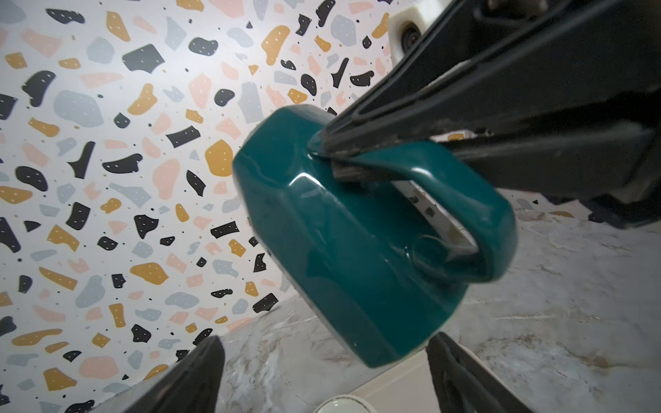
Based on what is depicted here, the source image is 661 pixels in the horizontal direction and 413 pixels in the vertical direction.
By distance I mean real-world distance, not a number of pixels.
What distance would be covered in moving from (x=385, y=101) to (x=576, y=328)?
0.40m

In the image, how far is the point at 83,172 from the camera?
1.269 ft

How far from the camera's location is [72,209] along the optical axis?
0.39 metres

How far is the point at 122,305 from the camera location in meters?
0.44

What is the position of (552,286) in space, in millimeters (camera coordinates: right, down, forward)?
(344, 102, 352)

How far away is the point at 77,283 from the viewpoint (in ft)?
1.35

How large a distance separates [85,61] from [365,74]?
1.650ft

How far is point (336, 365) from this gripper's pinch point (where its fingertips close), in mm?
309

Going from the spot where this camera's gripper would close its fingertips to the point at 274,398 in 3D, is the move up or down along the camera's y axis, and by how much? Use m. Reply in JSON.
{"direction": "down", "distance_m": 0.202}

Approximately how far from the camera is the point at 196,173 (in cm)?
44.8

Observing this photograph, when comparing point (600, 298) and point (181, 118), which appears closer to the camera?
point (600, 298)

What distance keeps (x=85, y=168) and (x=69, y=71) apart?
0.14 meters

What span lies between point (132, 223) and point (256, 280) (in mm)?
256

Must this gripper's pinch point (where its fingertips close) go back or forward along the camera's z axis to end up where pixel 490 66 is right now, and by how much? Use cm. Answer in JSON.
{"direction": "back", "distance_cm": 4.4}

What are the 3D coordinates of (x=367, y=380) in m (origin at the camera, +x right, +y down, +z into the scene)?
(0.056, 0.214, 0.321)

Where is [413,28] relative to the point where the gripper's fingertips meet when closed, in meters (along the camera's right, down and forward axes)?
(0.048, -0.147, 0.033)

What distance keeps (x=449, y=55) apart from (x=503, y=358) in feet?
1.15

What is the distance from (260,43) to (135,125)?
265 mm

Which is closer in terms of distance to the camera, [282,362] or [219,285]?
[282,362]

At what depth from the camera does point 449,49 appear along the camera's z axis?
8.1 centimetres

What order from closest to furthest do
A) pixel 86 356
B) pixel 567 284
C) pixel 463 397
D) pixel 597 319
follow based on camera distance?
pixel 463 397 < pixel 597 319 < pixel 567 284 < pixel 86 356

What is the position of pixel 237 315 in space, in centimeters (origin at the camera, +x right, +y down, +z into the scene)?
(-20.3, 21.4, 52.8)

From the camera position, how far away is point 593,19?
0.04 metres

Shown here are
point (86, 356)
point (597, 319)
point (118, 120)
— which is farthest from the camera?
point (86, 356)

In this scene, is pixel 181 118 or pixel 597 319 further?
pixel 181 118

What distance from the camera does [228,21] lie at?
0.42m

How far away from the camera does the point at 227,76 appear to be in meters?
0.44
